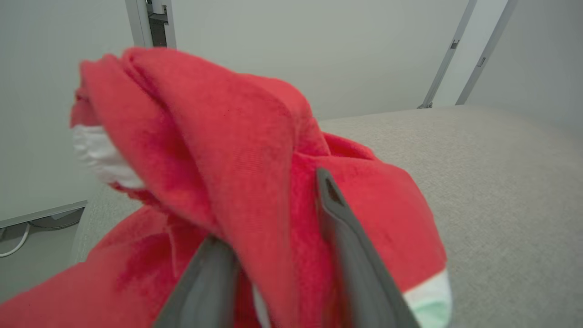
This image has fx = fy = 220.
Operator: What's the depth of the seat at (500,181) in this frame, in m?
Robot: 0.288 m
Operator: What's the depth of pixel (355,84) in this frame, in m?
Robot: 0.764 m
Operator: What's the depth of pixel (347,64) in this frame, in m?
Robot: 0.699 m
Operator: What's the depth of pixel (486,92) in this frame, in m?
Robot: 0.700 m
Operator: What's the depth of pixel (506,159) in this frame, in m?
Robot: 0.345 m
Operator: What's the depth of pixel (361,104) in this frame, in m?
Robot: 0.843 m
